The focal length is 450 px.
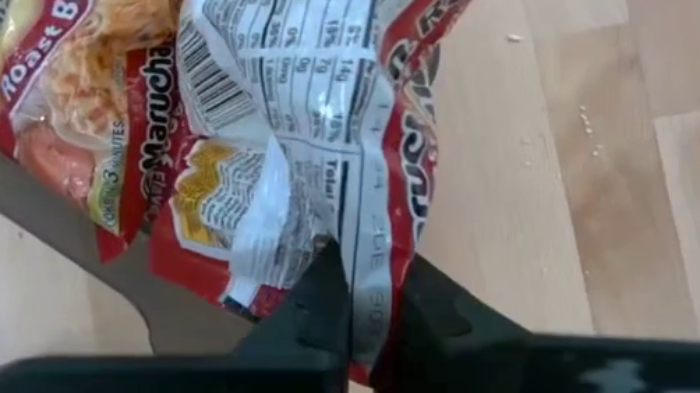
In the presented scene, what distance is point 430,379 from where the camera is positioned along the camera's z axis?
6.6 centimetres

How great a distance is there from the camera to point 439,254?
0.216 m

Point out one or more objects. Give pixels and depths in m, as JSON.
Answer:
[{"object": "dark red Roast Beef packet", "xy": [63, 68], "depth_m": 0.144}]

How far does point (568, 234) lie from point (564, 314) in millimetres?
37

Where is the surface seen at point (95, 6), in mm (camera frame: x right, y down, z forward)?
(-86, -64, 145)

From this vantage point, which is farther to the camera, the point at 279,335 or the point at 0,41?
the point at 0,41

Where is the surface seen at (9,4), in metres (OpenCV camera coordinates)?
(-0.122, -0.069, 0.150)

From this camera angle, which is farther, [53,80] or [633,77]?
[633,77]

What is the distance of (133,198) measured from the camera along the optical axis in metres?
0.152

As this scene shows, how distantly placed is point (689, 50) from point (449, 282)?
216 millimetres

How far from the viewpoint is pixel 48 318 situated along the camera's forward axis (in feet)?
0.670

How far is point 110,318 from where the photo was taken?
20.6 centimetres

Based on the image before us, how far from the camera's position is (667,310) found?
0.221 metres

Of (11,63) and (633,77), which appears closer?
(11,63)

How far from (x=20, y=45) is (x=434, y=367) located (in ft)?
0.558

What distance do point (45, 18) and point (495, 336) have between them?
17.1cm

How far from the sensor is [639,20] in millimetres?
224

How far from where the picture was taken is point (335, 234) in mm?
83
